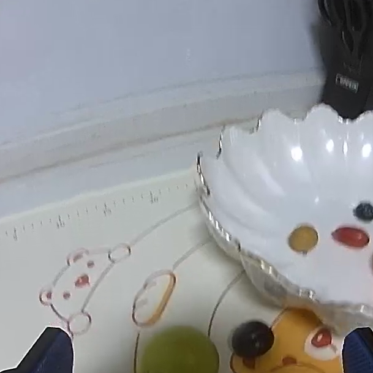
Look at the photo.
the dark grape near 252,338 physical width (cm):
3
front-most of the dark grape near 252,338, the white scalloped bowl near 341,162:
dark grape
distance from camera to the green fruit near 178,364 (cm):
20
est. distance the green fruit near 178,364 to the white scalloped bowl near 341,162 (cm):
29
